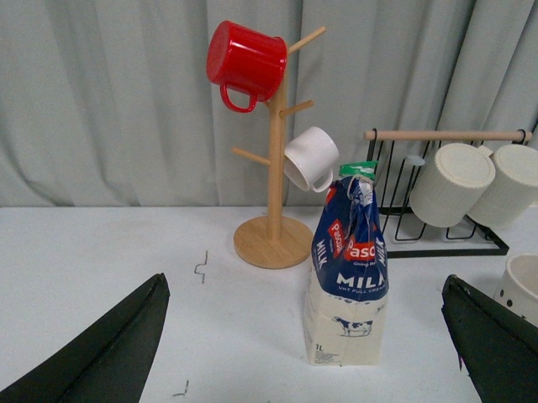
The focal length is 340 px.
(1) What vertical offset, in the gripper frame, lies between the milk at x=349, y=277 and the gripper's approach axis in m? Round it.
Solution: down by 0.12
(2) Should the end effector go left or right so it's aligned with the milk at x=349, y=277?
Solution: right
(3) Given the gripper's current pointing direction, how far ahead of the fingertips is the milk at x=349, y=277 in m? Round it.
Solution: 0.13
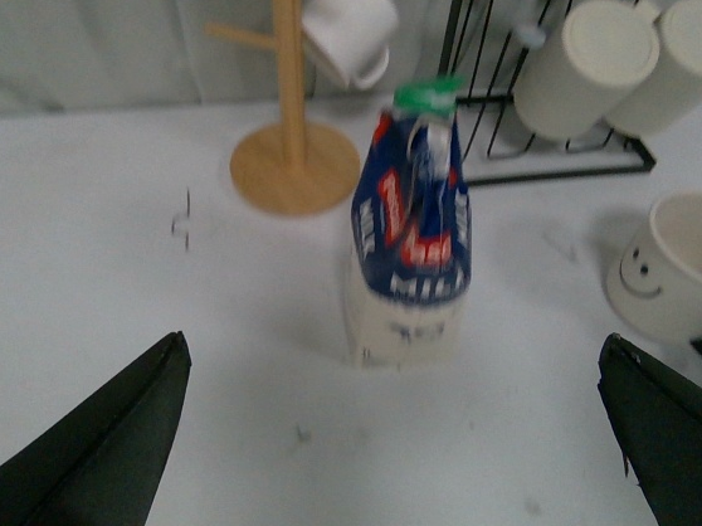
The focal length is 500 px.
(4) Should the end effector go left or right so it's aligned with the milk at x=412, y=243?
Solution: right
(5) Given the gripper's current pointing direction, how far ahead of the fingertips is the milk at x=412, y=243 in m? Round it.
Solution: 0.13
